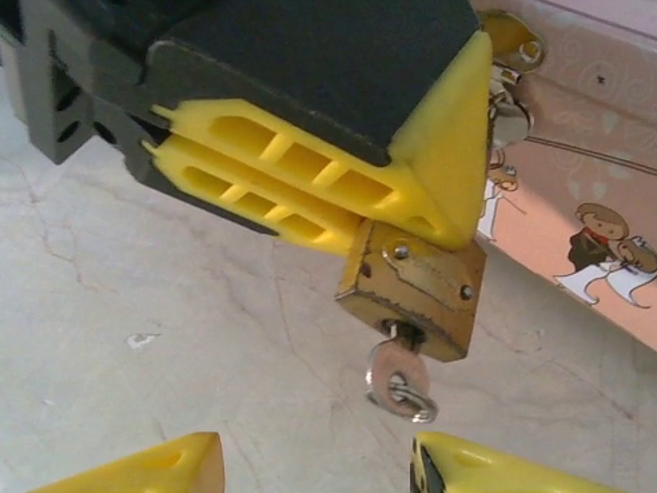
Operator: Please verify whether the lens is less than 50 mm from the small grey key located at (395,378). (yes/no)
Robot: No.
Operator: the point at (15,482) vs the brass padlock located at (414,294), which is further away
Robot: point at (15,482)
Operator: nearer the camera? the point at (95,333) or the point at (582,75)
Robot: point at (582,75)
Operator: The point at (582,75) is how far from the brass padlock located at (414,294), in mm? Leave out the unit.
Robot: 66
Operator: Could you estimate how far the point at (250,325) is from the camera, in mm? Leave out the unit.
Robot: 183
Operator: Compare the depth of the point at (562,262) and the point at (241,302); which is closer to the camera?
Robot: point at (562,262)
